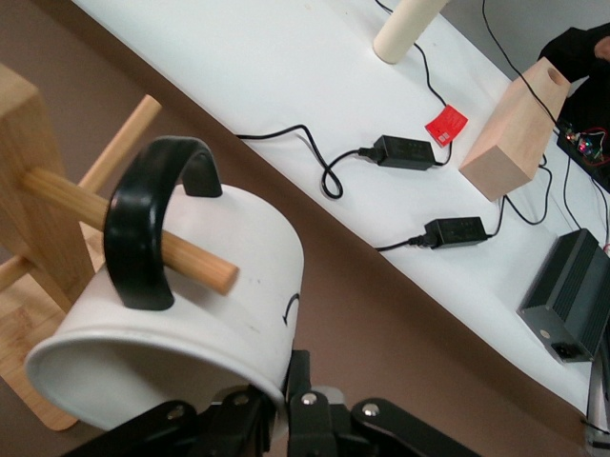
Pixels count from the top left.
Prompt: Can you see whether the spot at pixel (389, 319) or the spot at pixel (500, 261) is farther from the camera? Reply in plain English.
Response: That's the spot at pixel (500, 261).

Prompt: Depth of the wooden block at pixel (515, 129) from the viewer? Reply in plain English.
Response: About 0.717 m.

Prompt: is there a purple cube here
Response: Nope

